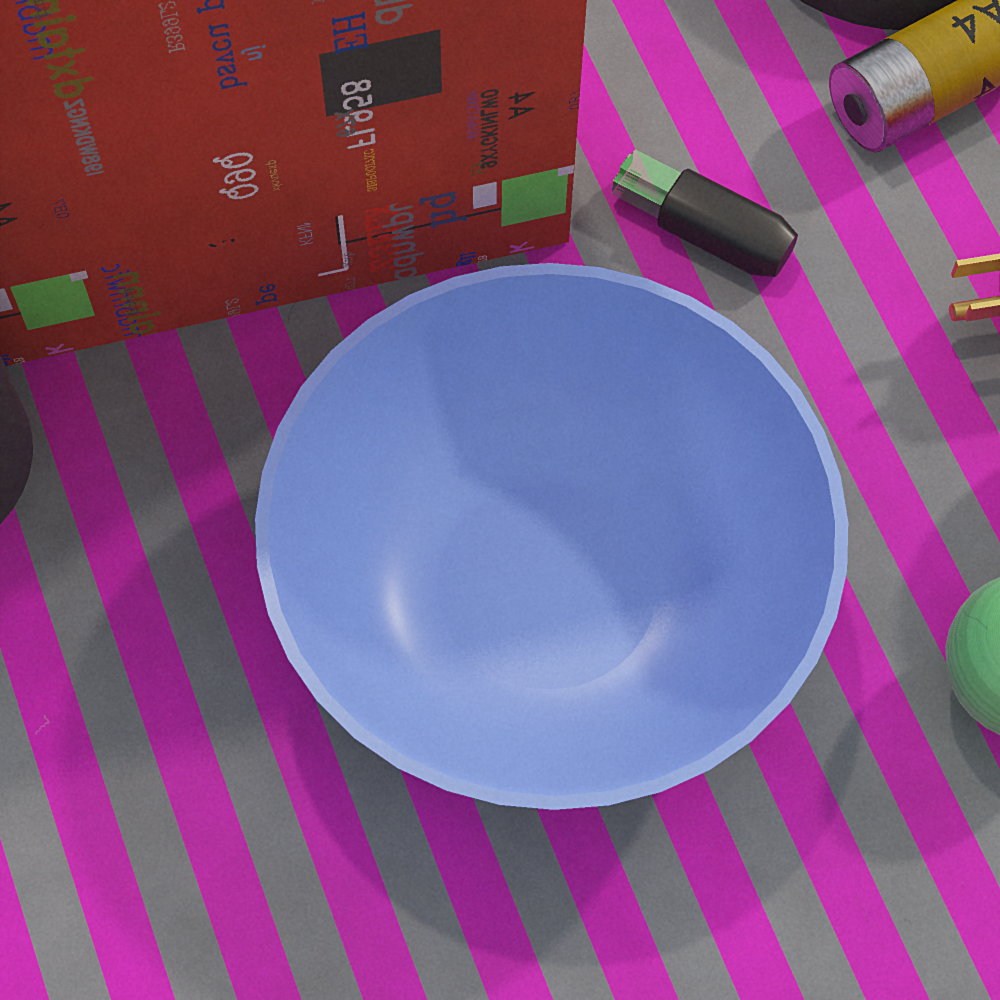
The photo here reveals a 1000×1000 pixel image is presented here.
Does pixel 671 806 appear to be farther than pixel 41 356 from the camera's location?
No

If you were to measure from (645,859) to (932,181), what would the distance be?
204 millimetres

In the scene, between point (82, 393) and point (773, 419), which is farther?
point (82, 393)

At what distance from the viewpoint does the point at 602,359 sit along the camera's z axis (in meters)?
0.520

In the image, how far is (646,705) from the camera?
50.0cm

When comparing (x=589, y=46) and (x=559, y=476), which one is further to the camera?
(x=589, y=46)

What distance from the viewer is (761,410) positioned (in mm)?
503

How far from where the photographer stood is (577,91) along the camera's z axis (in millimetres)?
495

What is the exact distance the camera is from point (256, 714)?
0.506 metres

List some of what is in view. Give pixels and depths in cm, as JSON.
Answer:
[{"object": "plug", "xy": [707, 214], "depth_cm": 54.7}, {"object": "bowl", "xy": [551, 536], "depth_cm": 52.1}]

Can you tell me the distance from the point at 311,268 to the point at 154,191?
0.060 meters

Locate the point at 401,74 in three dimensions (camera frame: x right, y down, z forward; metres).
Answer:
(-0.022, -0.095, 0.471)

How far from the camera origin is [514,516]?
52.3cm

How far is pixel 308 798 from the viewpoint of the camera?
0.497m

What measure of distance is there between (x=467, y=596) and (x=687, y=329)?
8.4 cm

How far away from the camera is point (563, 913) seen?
0.487m

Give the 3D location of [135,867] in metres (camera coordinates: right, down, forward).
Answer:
(-0.085, 0.086, 0.490)

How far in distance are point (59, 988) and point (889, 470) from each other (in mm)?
238
